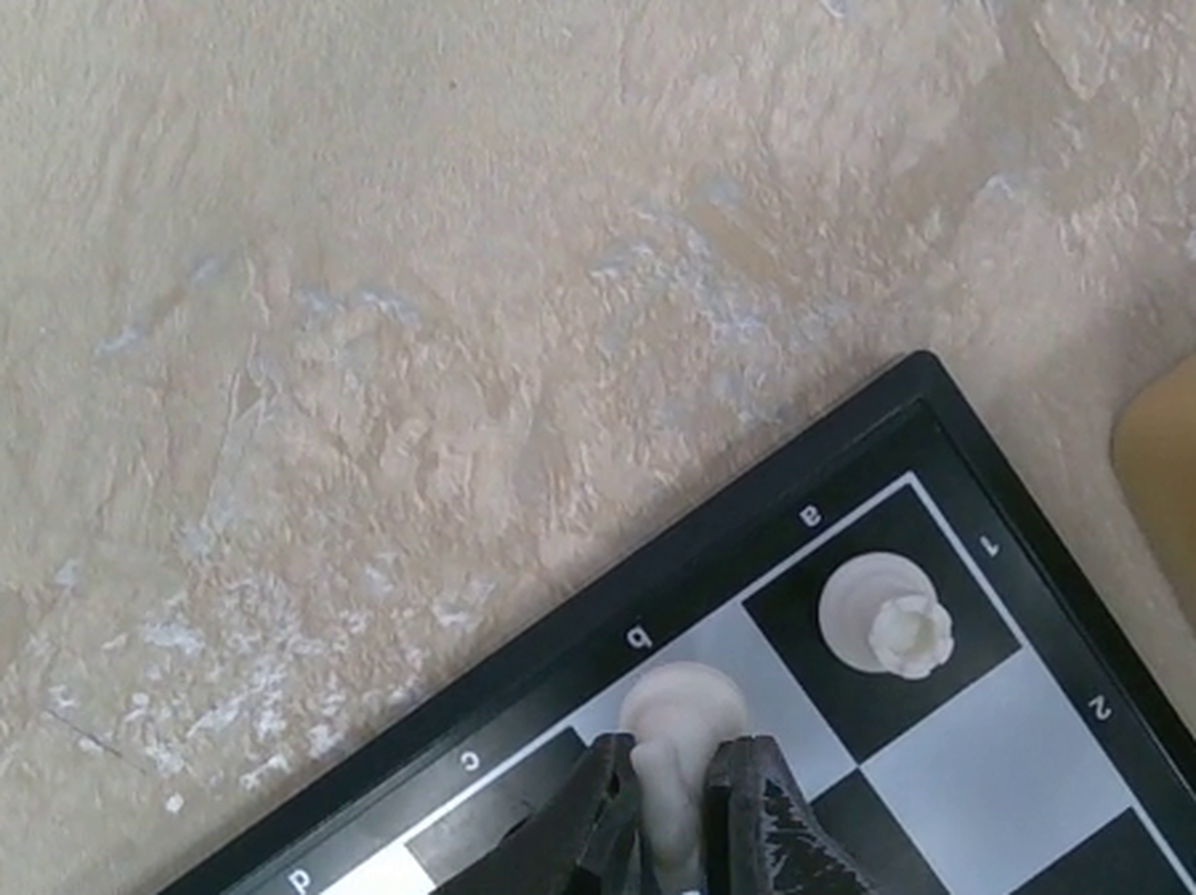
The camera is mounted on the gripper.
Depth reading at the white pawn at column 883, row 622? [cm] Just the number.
16.6

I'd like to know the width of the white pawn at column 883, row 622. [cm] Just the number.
2.0

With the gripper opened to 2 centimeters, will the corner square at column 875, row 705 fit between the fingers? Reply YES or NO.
NO

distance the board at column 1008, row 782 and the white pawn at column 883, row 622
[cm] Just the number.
3.6

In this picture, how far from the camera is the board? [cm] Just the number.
17.9

